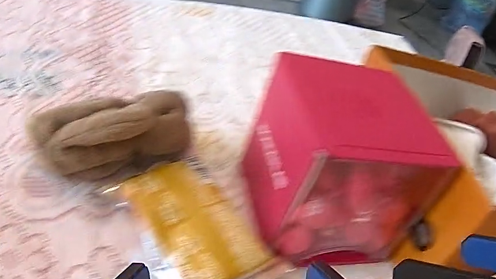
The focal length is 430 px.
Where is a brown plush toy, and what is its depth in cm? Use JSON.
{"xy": [92, 138], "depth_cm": 28.2}
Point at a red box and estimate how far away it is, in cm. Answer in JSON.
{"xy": [346, 162], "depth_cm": 25.0}
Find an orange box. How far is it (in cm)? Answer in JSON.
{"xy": [445, 89], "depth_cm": 44.0}
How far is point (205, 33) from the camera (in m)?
0.562
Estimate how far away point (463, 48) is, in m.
1.757
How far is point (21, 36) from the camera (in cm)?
45.3
